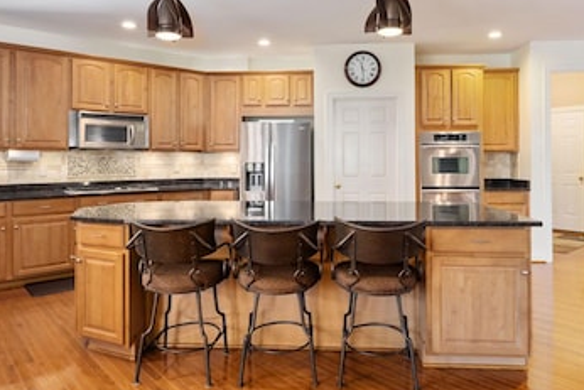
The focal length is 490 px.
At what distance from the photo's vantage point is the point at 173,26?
3061 mm

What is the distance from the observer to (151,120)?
18.9ft

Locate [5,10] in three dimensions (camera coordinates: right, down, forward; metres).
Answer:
(-2.63, -1.71, 4.40)

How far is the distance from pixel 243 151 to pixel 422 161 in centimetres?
217

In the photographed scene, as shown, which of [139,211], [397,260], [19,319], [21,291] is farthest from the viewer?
[21,291]

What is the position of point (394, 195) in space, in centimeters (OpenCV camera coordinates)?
(121, -2, 573)

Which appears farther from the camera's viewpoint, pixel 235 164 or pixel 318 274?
pixel 235 164

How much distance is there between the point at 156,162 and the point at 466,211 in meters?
4.24

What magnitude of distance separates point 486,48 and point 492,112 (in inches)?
31.4

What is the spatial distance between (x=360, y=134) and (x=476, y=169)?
1420mm

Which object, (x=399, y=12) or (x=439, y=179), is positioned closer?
(x=399, y=12)

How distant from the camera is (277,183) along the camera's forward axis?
19.2 feet

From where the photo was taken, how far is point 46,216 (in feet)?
15.8

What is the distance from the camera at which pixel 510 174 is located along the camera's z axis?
6170mm

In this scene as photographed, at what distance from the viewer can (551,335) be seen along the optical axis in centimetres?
343

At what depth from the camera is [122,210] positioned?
10.9ft

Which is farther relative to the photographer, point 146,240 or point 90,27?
point 90,27

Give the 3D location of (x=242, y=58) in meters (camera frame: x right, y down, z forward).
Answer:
(-0.65, -1.83, 6.31)

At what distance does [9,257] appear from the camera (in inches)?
182

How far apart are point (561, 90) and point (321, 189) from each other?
4460 millimetres

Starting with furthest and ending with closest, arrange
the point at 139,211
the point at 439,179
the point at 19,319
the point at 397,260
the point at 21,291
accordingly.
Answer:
1. the point at 439,179
2. the point at 21,291
3. the point at 19,319
4. the point at 139,211
5. the point at 397,260

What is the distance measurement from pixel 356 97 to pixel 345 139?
0.52 meters

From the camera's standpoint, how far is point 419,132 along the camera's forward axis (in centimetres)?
578
